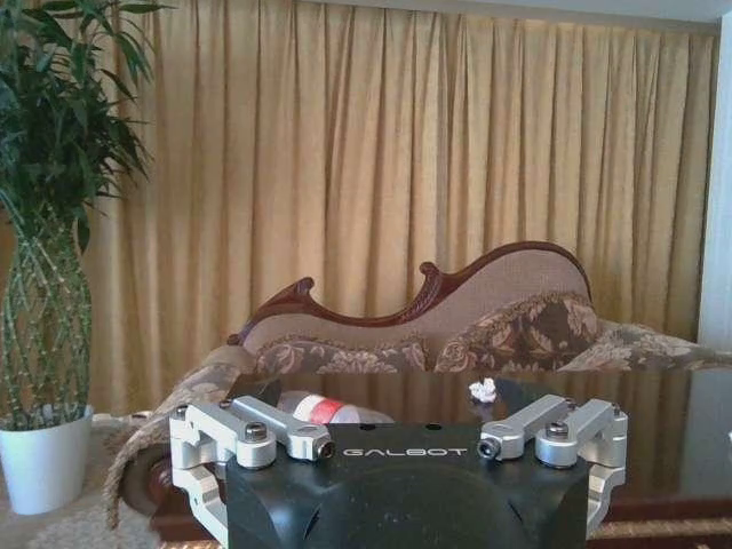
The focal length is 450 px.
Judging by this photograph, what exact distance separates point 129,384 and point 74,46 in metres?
1.663

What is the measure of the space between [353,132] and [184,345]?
1.529 metres

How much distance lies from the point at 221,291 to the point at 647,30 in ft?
9.732

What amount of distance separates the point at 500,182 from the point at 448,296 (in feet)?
3.158

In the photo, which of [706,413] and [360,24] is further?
[360,24]

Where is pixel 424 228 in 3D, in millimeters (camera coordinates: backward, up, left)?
(-2580, 297, -326)

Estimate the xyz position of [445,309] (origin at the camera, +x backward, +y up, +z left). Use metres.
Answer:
(-2.085, -0.135, -0.358)

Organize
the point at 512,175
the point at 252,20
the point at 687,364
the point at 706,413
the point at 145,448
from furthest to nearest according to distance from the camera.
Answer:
the point at 512,175
the point at 252,20
the point at 687,364
the point at 145,448
the point at 706,413

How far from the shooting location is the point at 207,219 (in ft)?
8.086

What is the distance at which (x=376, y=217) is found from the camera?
258.7 centimetres

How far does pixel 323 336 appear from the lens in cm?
194.1

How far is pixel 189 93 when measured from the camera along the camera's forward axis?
239.5cm

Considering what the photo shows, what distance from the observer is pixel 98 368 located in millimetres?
2375

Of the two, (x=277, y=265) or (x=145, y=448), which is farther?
(x=277, y=265)

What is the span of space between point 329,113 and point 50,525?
2.238 metres

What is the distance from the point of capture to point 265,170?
2.490 meters

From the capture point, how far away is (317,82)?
97.14 inches

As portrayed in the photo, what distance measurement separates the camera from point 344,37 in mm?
2479

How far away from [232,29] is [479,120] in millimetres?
1449

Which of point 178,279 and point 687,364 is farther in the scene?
point 178,279

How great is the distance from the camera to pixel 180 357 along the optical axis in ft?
8.217

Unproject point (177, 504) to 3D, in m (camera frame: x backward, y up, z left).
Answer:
(-0.443, -0.223, 0.188)

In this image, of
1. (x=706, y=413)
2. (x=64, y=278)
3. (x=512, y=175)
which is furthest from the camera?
(x=512, y=175)
